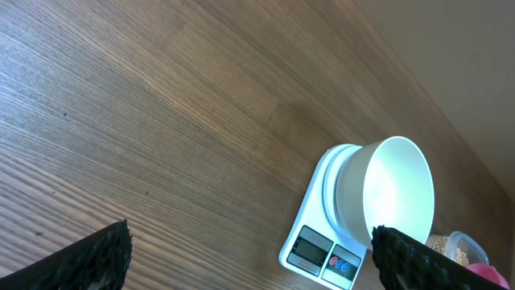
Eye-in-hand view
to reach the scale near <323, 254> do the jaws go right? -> Yes.
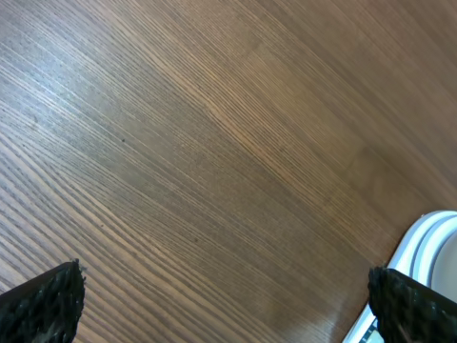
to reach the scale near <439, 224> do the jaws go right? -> Yes.
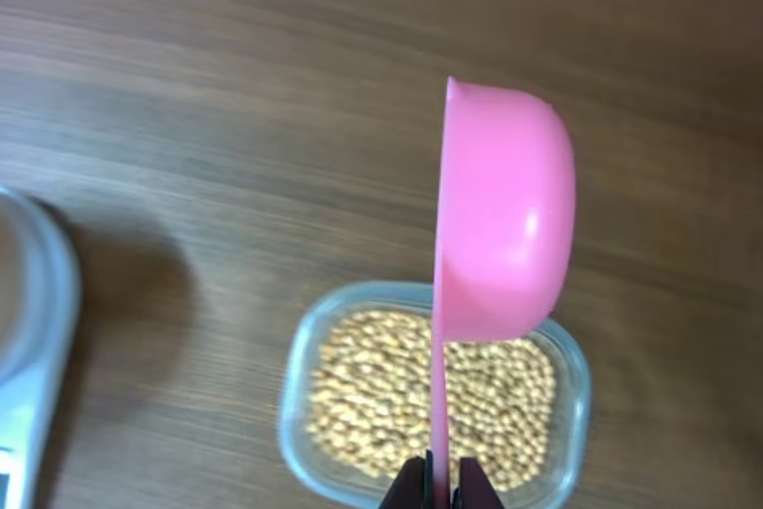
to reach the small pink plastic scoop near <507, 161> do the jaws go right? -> Yes.
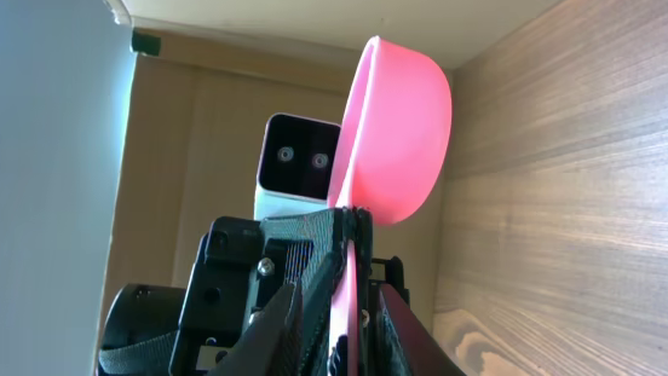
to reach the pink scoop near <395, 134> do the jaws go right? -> Yes.
